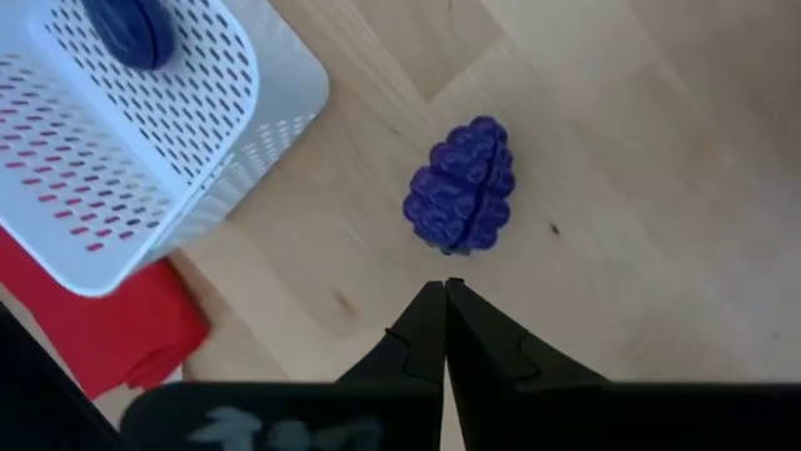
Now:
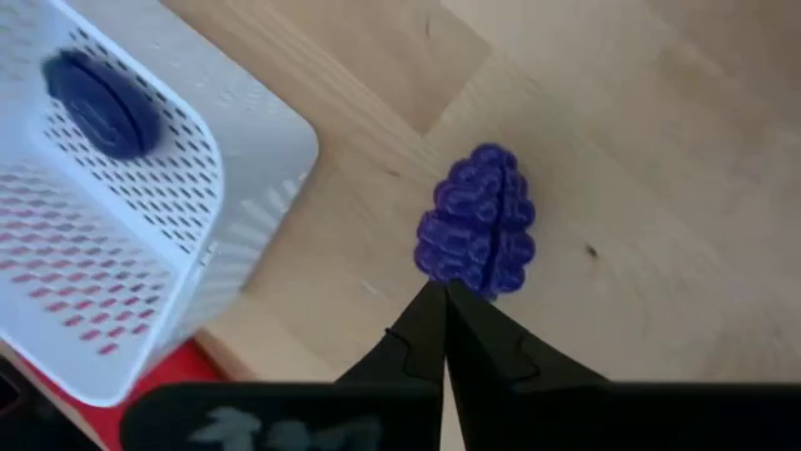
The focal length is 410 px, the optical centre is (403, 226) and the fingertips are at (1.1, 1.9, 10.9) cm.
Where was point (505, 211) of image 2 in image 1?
[491, 176]
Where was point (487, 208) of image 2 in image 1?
[476, 171]
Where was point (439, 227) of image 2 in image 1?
[432, 181]
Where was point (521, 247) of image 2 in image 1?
[498, 211]
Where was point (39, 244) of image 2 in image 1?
[32, 135]
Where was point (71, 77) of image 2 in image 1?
out of view
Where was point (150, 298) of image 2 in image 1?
[138, 209]
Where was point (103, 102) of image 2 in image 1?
[124, 5]
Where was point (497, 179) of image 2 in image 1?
[489, 147]
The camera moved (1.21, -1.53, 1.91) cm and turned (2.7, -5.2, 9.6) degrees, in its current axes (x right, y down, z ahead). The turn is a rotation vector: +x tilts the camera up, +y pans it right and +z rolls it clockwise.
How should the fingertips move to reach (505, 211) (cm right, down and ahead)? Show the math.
Match in image 1: (491, 176)
Lens distortion: small
Without the rotation = (491, 176) rotated by (-2.7, 5.2, -9.6) degrees = (522, 177)
Parallax in y = 177 - 211 = -34 px
Pixels from centre = 177 - 226 = -49 px
Depth = (focal length · move down - pixels from centre · move ahead) / parallax = (410 · (-1.53) - (-49) · 1.91) / (-34) = (-627.3 - (-93.59)) / (-34) = -533.71 / (-34) = 15.7 cm
Right of the camera = (x - centre x) · depth / focal length = (505 - 403) · 15.7 / 410 = 3.9 cm
Down from the camera = (y - centre y) · depth / focal length = (211 - 226) · 15.7 / 410 = -0.6 cm
Offset = (right, down, depth) - fingertips = (3.9, -0.6, 15.7) - (1.1, 1.9, 10.9) = (2.8, -2.5, 4.8) cm
If I closed now, would that point be between the fingertips? no
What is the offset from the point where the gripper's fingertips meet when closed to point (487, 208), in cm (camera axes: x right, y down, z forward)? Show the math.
Match in image 1: (476, 171)
Lens distortion: small
Without the rotation = (476, 171) rotated by (-2.7, 5.2, -9.6) degrees = (506, 175)
Parallax in y = 175 - 208 = -33 px
Pixels from centre = 175 - 226 = -51 px
Depth = (focal length · move down - pixels from centre · move ahead) / parallax = (410 · (-1.53) - (-51) · 1.91) / (-33) = (-627.3 - (-97.41)) / (-33) = -529.89 / (-33) = 16.1 cm
Right of the camera = (x - centre x) · depth / focal length = (487 - 403) · 16.1 / 410 = 3.3 cm
Down from the camera = (y - centre y) · depth / focal length = (208 - 226) · 16.1 / 410 = -0.7 cm
Offset = (right, down, depth) - fingertips = (3.3, -0.7, 16.1) - (1.1, 1.9, 10.9) = (2.2, -2.6, 5.2) cm
If I closed now, would that point be between the fingertips? no
